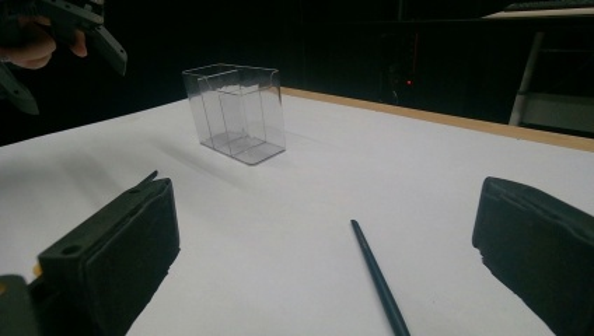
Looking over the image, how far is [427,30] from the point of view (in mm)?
1081

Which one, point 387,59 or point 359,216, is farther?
point 387,59

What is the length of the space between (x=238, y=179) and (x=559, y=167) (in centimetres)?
33.8

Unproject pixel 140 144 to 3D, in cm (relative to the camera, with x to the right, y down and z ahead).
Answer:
(-23.1, -3.4, 45.0)

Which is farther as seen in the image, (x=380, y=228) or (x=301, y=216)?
(x=301, y=216)

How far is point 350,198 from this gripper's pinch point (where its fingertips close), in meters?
0.19

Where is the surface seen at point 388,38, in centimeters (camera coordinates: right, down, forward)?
(52.4, -73.6, 172.2)

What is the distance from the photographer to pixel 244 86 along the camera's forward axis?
1.287 feet

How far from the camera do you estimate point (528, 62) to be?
4.352ft

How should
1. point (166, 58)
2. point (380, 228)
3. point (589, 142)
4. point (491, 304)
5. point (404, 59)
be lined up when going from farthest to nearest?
point (404, 59), point (166, 58), point (589, 142), point (380, 228), point (491, 304)

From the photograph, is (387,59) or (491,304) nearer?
(491,304)

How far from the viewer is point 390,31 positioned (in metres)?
1.20

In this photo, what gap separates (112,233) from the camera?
60 millimetres

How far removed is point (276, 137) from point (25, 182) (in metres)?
0.31

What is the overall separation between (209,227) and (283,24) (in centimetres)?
136.7

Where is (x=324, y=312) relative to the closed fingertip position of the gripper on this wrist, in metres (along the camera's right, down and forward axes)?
(0.008, 0.082, 0.072)

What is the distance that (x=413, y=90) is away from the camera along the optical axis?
1.94 meters

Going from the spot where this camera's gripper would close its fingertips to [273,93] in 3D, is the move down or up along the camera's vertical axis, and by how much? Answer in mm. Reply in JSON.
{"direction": "up", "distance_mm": 93}

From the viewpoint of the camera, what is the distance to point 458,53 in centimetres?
152.0

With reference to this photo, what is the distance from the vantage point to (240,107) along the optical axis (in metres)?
0.33

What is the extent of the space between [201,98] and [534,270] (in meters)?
0.38

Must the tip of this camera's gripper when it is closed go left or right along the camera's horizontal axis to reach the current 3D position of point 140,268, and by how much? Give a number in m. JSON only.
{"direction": "left", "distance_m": 0.043}

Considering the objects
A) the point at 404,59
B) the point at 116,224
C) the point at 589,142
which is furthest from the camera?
the point at 404,59

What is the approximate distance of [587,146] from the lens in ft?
1.25

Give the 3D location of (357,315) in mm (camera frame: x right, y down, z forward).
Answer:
(37, 89, 181)

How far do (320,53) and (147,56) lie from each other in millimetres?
960

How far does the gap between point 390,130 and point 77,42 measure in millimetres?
377
